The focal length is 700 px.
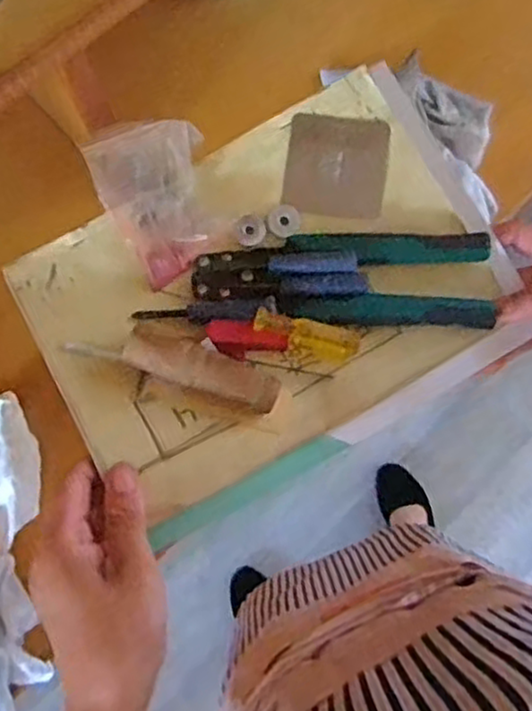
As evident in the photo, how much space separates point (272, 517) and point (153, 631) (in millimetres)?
980

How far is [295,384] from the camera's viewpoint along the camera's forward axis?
42.5 centimetres

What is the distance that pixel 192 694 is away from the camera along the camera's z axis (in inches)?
51.17

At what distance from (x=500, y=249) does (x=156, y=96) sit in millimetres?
375

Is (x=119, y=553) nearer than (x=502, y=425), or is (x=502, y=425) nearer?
(x=119, y=553)

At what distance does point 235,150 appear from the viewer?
44.5 cm

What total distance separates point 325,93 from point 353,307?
143mm

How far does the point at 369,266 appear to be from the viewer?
0.434 meters

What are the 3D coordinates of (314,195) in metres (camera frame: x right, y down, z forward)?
(0.032, -0.104, 0.445)

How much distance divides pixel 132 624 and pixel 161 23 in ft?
1.729

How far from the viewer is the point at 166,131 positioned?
42.4cm

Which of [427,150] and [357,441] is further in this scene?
[357,441]

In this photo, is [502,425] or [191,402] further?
[502,425]

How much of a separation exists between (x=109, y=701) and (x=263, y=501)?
0.995 metres

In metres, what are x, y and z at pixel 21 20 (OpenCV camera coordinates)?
(-0.152, -0.209, 0.424)

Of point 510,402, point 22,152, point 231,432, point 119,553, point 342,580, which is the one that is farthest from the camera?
point 510,402

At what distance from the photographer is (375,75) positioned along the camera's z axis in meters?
0.439

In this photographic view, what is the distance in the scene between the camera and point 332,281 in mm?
431

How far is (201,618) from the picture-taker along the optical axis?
1.281m

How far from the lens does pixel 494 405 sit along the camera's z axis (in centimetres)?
130.2

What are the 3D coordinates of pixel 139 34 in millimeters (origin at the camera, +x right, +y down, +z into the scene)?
(-118, -300, 633)

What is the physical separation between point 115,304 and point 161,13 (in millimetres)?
349

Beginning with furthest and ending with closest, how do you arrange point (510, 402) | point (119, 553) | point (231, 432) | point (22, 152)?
1. point (510, 402)
2. point (22, 152)
3. point (231, 432)
4. point (119, 553)
